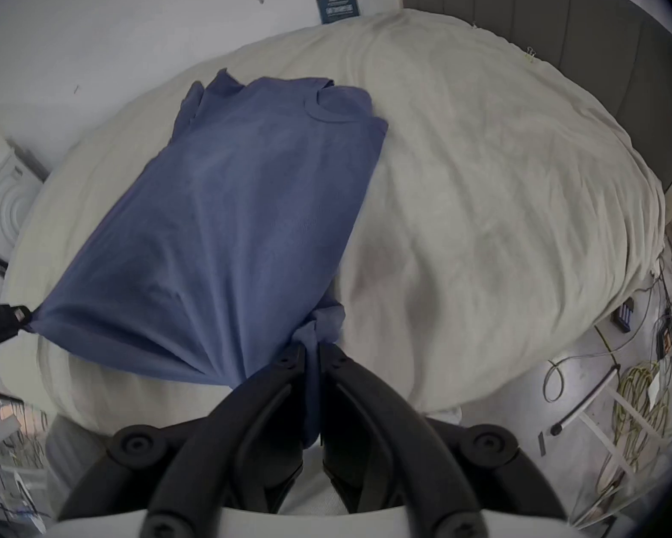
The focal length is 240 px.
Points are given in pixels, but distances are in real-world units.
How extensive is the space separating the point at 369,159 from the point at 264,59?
19.97 inches

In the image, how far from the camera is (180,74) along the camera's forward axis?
63.1 centimetres

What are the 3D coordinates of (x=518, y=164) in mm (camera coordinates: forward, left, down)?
(210, -212, -111)

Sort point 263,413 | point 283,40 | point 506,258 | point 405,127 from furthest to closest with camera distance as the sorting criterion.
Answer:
1. point 283,40
2. point 405,127
3. point 506,258
4. point 263,413

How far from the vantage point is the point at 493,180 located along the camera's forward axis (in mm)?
207

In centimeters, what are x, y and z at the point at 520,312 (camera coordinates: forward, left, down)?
(16.2, -15.1, 3.9)

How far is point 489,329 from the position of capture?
163 millimetres

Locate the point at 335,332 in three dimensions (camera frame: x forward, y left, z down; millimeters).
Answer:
(170, 0, 45)

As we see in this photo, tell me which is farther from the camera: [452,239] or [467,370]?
[452,239]

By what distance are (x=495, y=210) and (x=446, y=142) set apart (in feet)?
0.322

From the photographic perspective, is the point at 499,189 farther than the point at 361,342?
Yes

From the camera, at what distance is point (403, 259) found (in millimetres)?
190

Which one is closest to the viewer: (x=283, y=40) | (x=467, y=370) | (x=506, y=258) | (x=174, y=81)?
(x=467, y=370)

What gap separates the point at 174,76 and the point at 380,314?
49.28 inches

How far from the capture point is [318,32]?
492mm

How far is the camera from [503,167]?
0.211 m

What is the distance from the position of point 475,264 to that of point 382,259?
80mm

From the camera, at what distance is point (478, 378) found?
6.09 inches

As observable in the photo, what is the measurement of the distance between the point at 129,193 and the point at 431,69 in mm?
536

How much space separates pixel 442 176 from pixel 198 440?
10.19 inches

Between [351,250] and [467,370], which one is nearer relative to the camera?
[467,370]

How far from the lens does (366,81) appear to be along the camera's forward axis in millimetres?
300

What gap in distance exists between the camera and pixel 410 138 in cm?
24.1
